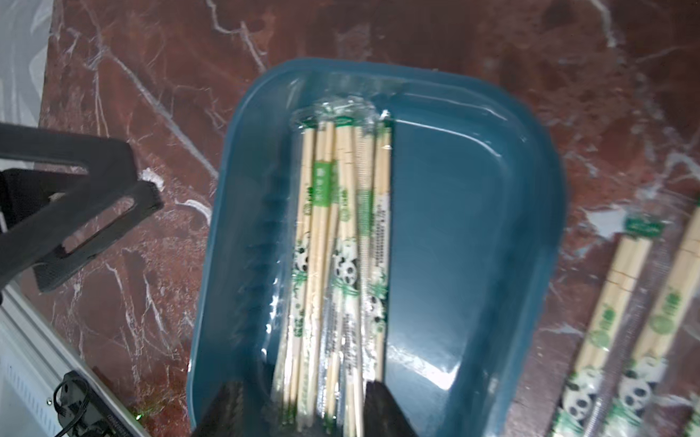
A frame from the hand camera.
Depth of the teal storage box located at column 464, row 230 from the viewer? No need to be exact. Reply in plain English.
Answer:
I'd say 0.22 m.
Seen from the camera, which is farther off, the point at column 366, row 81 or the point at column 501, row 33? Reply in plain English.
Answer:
The point at column 501, row 33 is further.
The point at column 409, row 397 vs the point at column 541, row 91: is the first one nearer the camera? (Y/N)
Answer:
N
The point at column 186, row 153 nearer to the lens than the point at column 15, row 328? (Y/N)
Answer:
Y
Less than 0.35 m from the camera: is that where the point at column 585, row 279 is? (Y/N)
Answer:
Y
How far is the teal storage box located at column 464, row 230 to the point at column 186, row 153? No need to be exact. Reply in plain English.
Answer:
Around 0.23 m, point to point.
